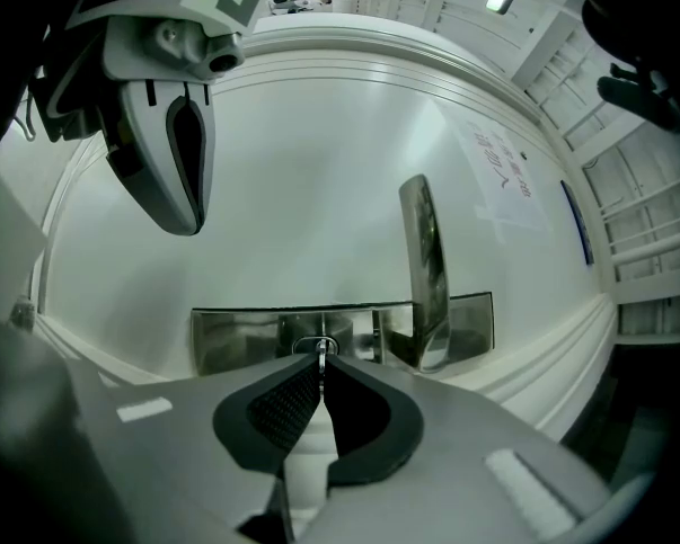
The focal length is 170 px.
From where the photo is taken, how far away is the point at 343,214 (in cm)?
17.3

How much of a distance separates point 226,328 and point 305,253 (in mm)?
103

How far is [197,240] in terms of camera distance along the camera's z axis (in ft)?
0.50

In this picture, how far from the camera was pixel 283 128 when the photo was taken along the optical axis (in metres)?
0.19

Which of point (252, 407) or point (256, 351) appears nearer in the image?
point (252, 407)

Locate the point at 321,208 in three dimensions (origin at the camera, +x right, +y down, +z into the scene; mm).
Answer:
(-19, -67, 172)

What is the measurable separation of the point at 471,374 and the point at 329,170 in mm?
277

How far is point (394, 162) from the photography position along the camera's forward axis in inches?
7.59

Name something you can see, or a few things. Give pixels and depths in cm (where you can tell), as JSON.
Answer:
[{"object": "lock plate", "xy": [243, 338], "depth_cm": 13.2}, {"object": "lever handle", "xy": [420, 268], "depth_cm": 10.6}, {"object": "key", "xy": [321, 350]}]

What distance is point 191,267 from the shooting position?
14.7 centimetres

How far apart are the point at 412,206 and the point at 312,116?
8.82 inches

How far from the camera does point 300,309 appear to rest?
0.492ft

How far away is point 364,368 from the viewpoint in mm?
88

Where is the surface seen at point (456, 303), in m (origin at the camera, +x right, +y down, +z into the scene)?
(0.124, 0.034, 0.163)

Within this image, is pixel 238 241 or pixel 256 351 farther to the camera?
pixel 238 241

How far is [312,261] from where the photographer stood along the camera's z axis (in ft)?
0.53

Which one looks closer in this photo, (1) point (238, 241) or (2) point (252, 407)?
(2) point (252, 407)

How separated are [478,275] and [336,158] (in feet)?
0.73
